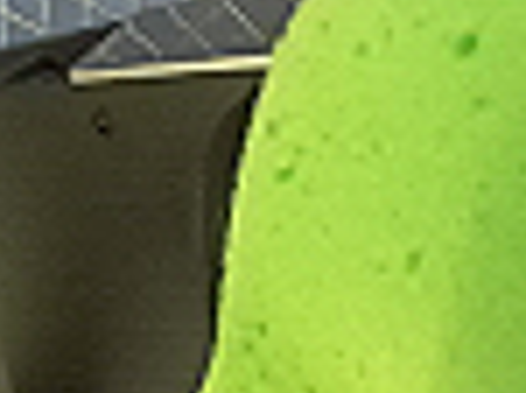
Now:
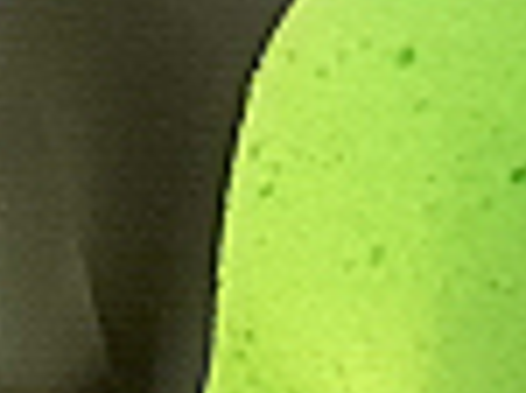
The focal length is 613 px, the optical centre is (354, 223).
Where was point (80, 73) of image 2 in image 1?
[10, 221]
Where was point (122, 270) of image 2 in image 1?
[46, 392]
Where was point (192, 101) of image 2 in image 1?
[109, 273]
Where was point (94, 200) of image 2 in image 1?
[22, 327]
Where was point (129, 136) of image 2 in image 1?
[53, 285]
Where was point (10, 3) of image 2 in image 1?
out of view
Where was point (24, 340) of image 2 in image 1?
out of view
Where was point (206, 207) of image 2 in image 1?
[120, 360]
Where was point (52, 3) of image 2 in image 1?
out of view
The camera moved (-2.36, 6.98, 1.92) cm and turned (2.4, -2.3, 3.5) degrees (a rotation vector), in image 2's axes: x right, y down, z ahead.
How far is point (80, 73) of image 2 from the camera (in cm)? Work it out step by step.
In image 1: (10, 221)
Lens distortion: small
Without the rotation = (10, 221) rotated by (-2.4, 2.3, -3.5) degrees = (42, 266)
Disparity in y = 266 - 73 = 193 px
Pixels from centre = 266 - 223 = 43 px
Depth = (focal length · move down - pixels from centre · move ahead) / disparity = (613 · 6.98 - 43 · 1.92) / 193 = (4278.74 - 82.56) / 193 = 4196.18 / 193 = 21.7 cm
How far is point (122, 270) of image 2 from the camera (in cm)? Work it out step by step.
In image 1: (46, 392)
Lens distortion: small
Without the rotation = (46, 392) rotated by (-2.4, 2.3, -3.5) degrees = (84, 434)
Disparity in y = 434 - 270 = 164 px
Pixels from centre = 434 - 223 = 211 px
Depth = (focal length · move down - pixels from centre · move ahead) / disparity = (613 · 6.98 - 211 · 1.92) / 164 = (4278.74 - 405.12) / 164 = 3873.62 / 164 = 23.6 cm
